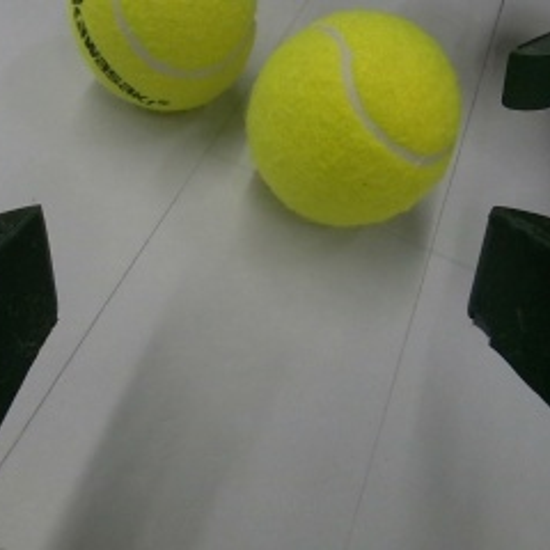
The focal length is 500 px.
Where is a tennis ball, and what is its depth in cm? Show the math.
Position in the image: (354, 104)
Edge pixels: (246, 119), (459, 119)
Size in the image = 459 - 246 = 213 px
Real size ≈ 6.2 cm
Distance = focal length · real size / size in the image = 500 · 6.2 / 213 = 14.6 cm
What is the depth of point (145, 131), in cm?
19.4
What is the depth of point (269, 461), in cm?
14.0
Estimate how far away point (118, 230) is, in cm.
17.0
